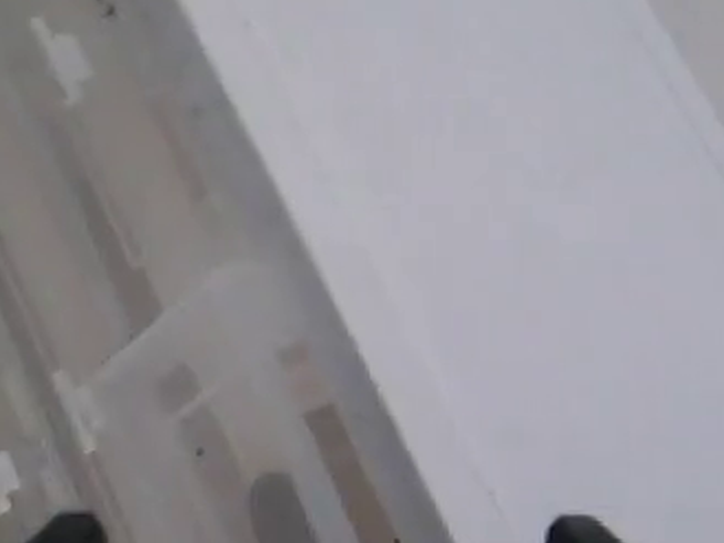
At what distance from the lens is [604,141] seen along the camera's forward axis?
41.2 cm

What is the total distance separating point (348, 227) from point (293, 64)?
0.184ft

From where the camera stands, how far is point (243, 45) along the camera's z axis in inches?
12.24

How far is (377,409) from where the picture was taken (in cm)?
27.0

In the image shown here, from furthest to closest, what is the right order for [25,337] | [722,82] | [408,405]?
[722,82], [25,337], [408,405]

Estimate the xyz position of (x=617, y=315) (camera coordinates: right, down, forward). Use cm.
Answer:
(8.5, 1.5, 36.2)

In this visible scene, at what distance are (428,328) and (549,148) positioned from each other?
116 millimetres

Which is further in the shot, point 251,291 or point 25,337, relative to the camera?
point 25,337

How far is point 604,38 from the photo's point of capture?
0.46 m

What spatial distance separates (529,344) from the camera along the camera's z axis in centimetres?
32.6

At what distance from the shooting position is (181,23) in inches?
12.07

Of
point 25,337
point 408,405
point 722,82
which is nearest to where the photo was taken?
point 408,405

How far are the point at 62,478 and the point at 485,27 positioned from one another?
24.1cm

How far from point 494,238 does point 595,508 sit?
88 mm

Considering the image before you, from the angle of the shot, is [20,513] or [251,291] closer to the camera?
[251,291]

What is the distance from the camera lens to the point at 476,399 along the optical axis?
298 millimetres

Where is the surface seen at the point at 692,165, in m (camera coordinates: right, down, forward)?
(0.134, -0.043, 0.446)

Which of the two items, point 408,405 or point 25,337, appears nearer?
point 408,405

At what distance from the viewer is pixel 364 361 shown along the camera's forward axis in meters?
0.27

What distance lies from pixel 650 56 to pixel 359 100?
0.19 m

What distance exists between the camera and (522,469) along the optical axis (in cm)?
29.7

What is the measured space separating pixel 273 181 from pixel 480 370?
79 mm

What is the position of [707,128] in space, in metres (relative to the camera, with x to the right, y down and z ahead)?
(0.149, -0.061, 0.473)
